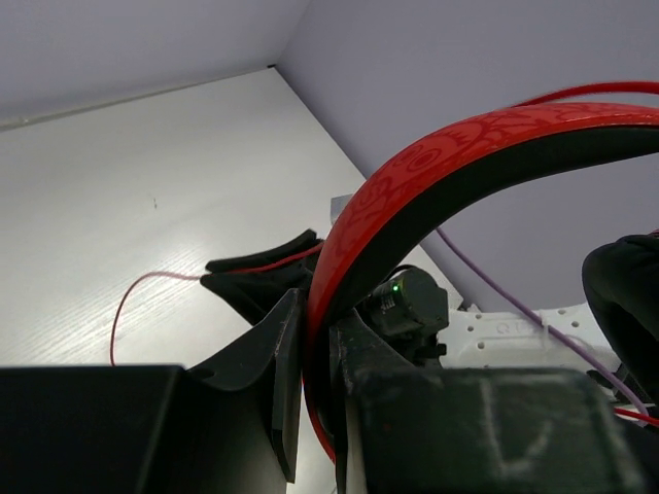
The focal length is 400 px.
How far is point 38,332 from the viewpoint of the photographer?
482 millimetres

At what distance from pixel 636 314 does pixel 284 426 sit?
12.3 cm

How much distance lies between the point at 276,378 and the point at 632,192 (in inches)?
30.28

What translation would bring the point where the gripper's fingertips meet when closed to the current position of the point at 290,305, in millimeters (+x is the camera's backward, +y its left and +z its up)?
(27, 7, 0)

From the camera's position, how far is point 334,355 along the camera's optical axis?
9.3 cm

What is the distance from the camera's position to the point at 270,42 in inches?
33.77

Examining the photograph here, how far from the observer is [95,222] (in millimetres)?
573

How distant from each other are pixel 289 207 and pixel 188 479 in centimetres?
74.8

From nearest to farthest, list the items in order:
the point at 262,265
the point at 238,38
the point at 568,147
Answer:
1. the point at 568,147
2. the point at 262,265
3. the point at 238,38

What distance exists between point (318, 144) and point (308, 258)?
22.19 inches

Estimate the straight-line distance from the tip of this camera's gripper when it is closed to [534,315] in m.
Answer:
0.37

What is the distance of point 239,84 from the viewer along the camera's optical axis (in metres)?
0.85

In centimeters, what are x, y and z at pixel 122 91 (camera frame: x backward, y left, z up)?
(-67.8, 35.8, 27.5)

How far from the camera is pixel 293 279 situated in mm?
388

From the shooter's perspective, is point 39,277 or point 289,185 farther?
point 289,185

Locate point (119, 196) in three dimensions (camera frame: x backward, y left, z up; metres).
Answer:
(-0.609, 0.323, 0.086)

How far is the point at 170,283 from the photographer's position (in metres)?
0.59

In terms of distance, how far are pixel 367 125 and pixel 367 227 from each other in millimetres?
833

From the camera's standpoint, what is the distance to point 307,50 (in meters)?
0.89

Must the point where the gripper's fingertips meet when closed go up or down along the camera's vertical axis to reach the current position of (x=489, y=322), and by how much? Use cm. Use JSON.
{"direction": "down", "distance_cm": 6.2}

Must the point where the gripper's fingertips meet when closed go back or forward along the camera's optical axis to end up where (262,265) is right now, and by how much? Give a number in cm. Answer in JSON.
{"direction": "forward", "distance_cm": 26.8}

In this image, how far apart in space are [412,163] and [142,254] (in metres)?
0.57

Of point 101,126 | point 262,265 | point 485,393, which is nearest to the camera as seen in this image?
point 485,393

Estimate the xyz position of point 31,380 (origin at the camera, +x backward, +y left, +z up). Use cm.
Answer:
(-3.3, 2.5, -1.0)

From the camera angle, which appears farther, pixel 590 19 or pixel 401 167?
pixel 590 19

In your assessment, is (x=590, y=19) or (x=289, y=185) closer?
(x=590, y=19)

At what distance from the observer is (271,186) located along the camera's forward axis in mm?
777
